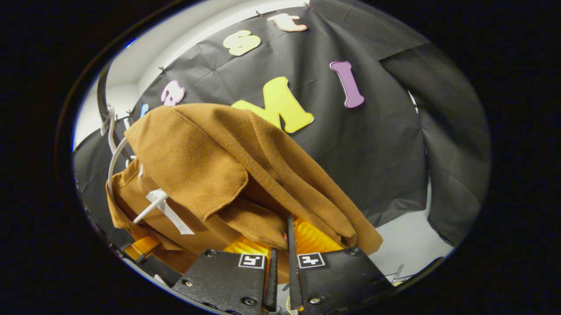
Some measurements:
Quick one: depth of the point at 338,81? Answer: Approx. 54.7 cm.
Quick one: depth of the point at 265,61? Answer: Approx. 51.2 cm.
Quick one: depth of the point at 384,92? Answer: Approx. 53.8 cm.
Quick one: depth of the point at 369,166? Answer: Approx. 72.8 cm.
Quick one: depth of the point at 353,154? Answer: Approx. 69.5 cm.
